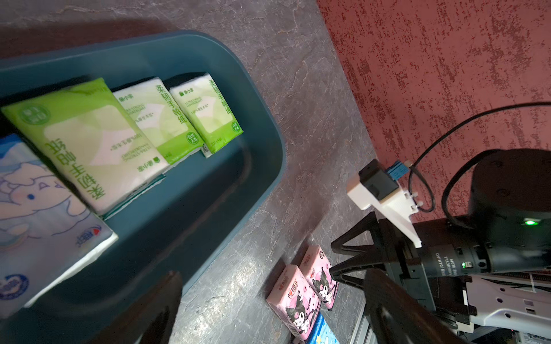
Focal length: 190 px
Relative to the gripper, the storage box at pixel (238, 74) is on the left.
The along-axis distance from the fingertips to the storage box at pixel (238, 74) works out to 17.9 cm.
The TCP, moving up or down in the tool frame to center on the storage box at pixel (238, 74), needs to go 8.0 cm up.
